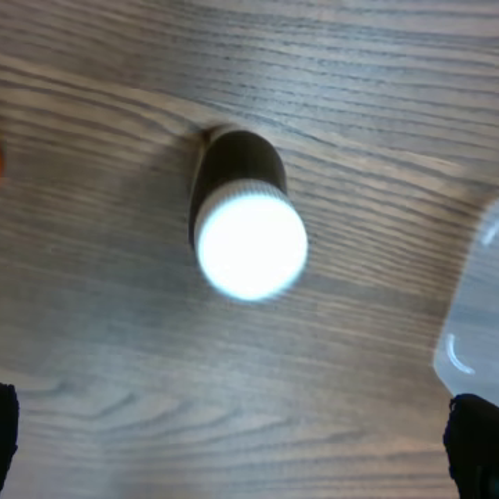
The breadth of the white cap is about three centimetres.
